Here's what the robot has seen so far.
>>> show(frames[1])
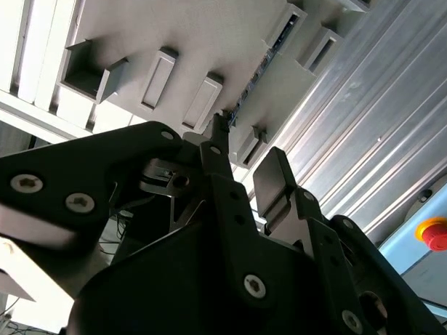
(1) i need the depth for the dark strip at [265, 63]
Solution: Estimated at 24.9 centimeters.
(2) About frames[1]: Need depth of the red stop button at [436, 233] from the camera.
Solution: 29.6 centimeters or so.
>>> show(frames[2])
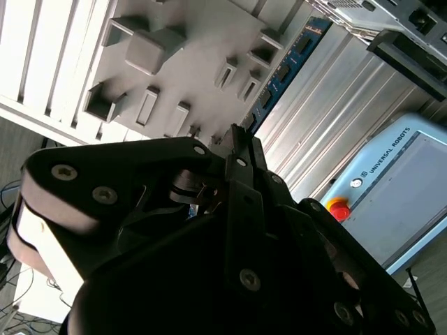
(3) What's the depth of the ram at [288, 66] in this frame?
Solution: The camera is 15.9 centimeters from the ram at [288, 66].
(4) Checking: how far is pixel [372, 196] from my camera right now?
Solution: Somewhere near 43.6 centimeters.
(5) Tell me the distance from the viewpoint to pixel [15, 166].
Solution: About 144.7 centimeters from the camera.
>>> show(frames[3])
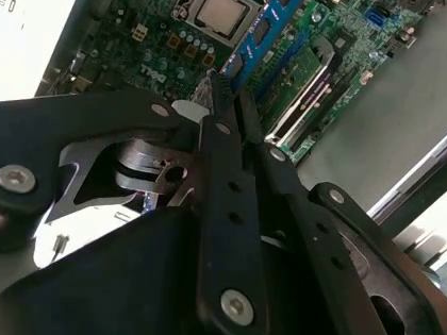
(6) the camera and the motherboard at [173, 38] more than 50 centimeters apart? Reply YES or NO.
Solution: NO.
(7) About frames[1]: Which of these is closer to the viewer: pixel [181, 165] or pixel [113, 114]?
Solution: Pixel [181, 165], by the look of it.
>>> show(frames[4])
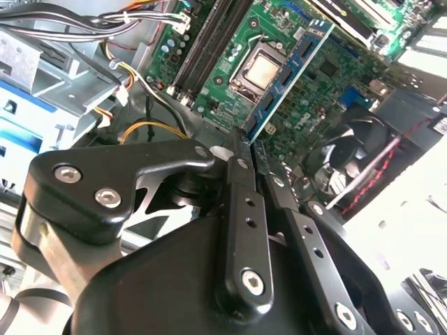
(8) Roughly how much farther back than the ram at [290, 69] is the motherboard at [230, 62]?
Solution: Approximately 17.0 centimeters.
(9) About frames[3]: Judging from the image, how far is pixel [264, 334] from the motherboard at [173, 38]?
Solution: Roughly 33.7 centimeters in a straight line.
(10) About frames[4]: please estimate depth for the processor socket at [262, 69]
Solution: That's 32.7 centimeters.
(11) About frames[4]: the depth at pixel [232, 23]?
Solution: That's 30.4 centimeters.
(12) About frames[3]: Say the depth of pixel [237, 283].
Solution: Roughly 7.3 centimeters from the viewpoint.
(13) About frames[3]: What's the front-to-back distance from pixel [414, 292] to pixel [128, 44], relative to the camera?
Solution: Depth difference is 27.4 centimeters.
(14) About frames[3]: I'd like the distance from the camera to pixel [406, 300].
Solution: Roughly 10.1 centimeters from the viewpoint.
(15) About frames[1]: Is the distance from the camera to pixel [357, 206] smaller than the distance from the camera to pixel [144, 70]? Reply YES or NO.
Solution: NO.
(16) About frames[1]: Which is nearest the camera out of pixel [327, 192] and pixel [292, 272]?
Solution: I'd say pixel [292, 272].
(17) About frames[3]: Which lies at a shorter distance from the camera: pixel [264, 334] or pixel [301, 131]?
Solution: Pixel [264, 334] is nearer.
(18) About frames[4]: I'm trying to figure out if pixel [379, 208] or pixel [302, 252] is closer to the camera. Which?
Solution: Going with pixel [302, 252].
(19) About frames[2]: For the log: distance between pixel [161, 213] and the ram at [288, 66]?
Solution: Approximately 11.1 centimeters.
